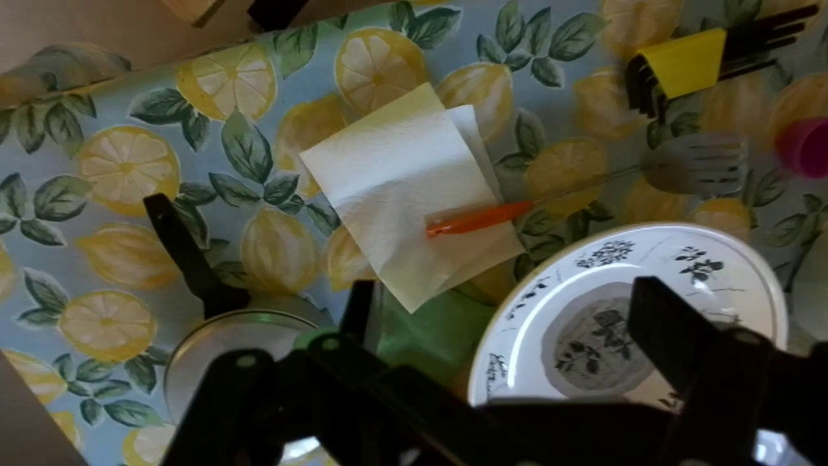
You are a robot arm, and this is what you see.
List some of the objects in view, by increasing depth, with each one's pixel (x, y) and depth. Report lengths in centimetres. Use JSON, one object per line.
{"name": "saucepan with black handle", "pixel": [234, 320], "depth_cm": 38.7}
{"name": "white paper napkin", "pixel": [464, 117], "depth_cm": 41.9}
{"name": "white paper napkin", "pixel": [406, 166], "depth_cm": 42.2}
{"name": "orange handled spatula", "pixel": [715, 164], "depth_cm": 45.0}
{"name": "green cloth", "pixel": [443, 334], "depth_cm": 48.4}
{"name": "white floral plate", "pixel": [561, 333], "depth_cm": 50.8}

